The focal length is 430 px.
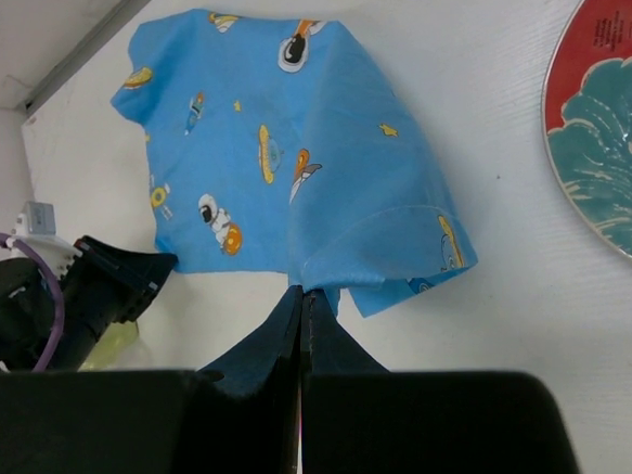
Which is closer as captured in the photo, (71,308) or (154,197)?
(71,308)

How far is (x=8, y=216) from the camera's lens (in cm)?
78.3

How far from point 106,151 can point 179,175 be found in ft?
0.649

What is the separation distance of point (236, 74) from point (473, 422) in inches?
17.37

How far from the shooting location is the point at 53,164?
743 millimetres

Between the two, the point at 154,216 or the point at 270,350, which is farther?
the point at 154,216

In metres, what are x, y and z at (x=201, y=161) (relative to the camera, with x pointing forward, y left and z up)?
(0.480, 0.128, 0.085)

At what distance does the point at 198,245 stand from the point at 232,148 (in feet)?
0.421

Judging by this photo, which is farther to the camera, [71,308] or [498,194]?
[71,308]

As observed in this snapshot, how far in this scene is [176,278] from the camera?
1.826 ft

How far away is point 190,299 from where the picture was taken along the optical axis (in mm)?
543

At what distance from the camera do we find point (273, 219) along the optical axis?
16.89 inches

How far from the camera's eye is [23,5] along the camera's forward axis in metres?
0.554

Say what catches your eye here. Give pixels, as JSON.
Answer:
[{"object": "mat", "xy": [298, 157]}]

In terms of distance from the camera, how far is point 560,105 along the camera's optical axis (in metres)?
0.257

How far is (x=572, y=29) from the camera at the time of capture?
248 mm

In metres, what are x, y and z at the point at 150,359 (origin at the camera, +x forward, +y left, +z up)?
(0.618, 0.239, -0.177)

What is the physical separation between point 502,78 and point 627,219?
0.124 meters
